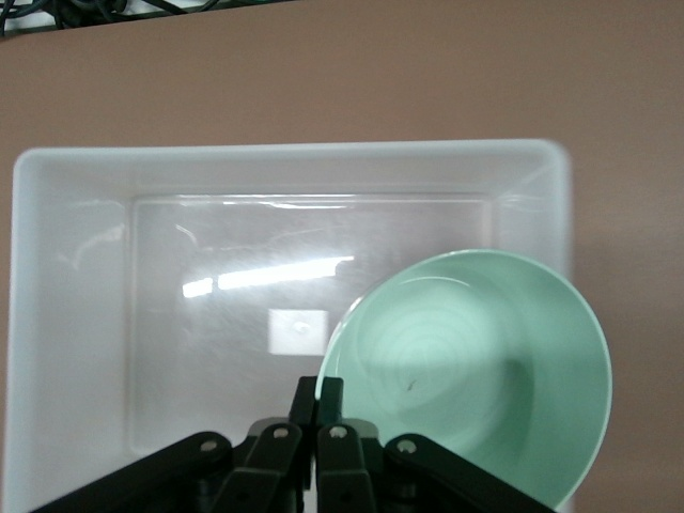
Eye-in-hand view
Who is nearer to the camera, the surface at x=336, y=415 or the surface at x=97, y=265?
The surface at x=336, y=415, it seems.
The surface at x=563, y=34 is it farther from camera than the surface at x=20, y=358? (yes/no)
yes
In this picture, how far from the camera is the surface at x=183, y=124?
345 millimeters from the camera.
